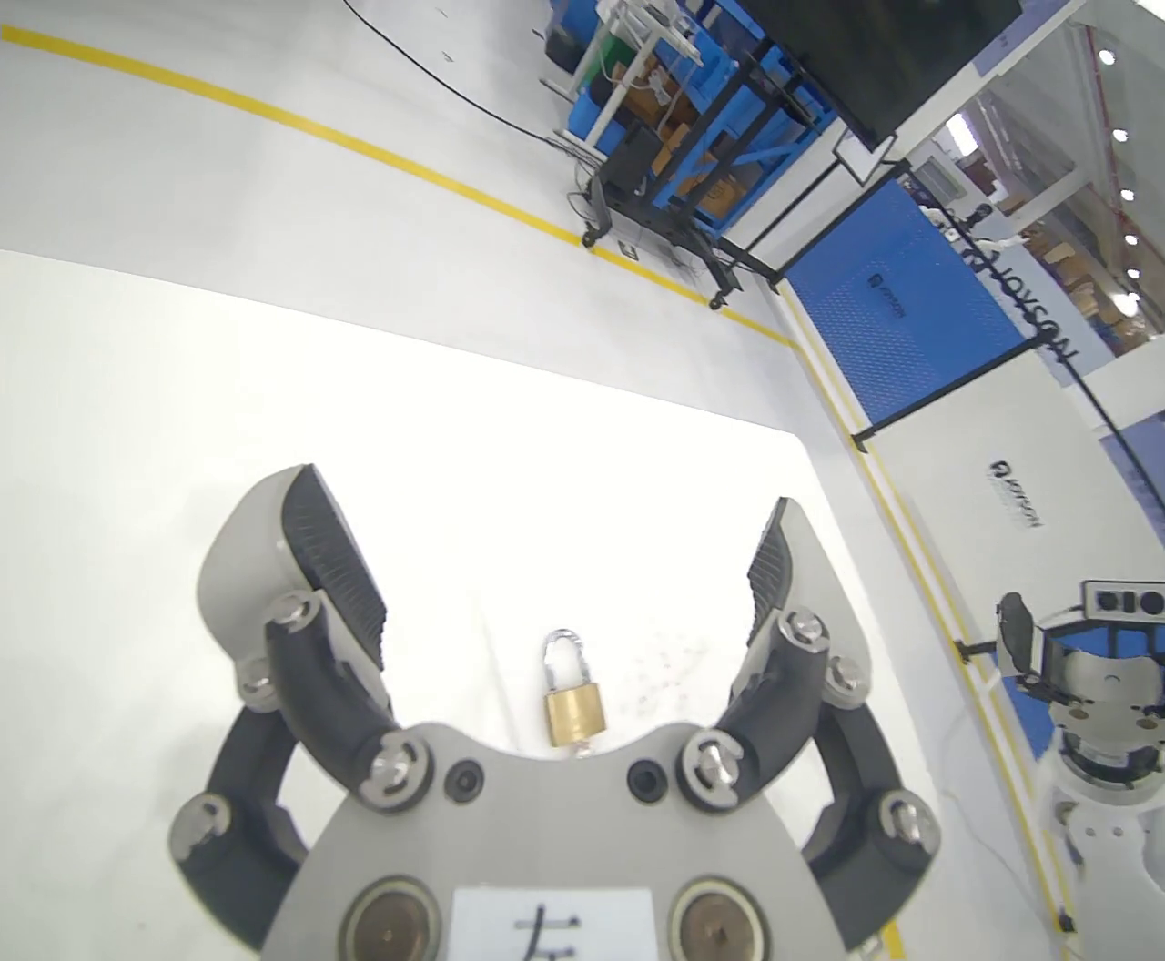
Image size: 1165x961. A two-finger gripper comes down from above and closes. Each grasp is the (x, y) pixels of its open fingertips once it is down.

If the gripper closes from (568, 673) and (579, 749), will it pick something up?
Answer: Yes

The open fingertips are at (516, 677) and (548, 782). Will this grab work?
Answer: No

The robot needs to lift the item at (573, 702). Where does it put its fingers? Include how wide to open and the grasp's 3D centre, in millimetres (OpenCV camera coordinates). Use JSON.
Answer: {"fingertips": [[557, 662], [584, 762]], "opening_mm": 70, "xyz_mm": [2, 167, 313]}

